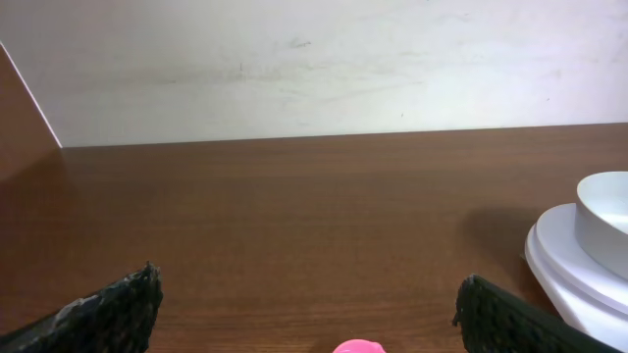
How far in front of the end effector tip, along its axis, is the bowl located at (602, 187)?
189 millimetres
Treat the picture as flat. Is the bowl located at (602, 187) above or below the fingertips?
above
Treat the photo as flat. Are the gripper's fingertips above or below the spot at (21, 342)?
above
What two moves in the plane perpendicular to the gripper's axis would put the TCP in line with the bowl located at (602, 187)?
right 269 millimetres and down 66 millimetres
